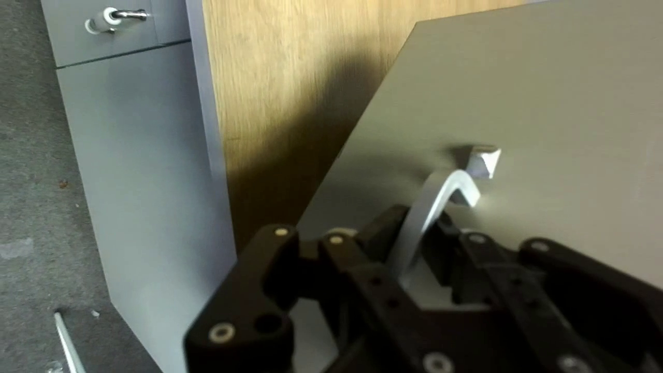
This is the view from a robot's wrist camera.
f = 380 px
<question>Can you tell me whether the surface at (363, 209) or the metal drawer handle located at (426, 215) is closer to the camera?</question>
<answer>The metal drawer handle located at (426, 215).</answer>
<question>Can you tell me whether the squared metal knob located at (482, 161) or the surface at (148, 283) is closer to the camera?</question>
<answer>The squared metal knob located at (482, 161).</answer>
<question>Can you tell me whether the surface at (197, 244) or the wood-topped counter located at (295, 62) is closer to the camera?</question>
<answer>The wood-topped counter located at (295, 62).</answer>
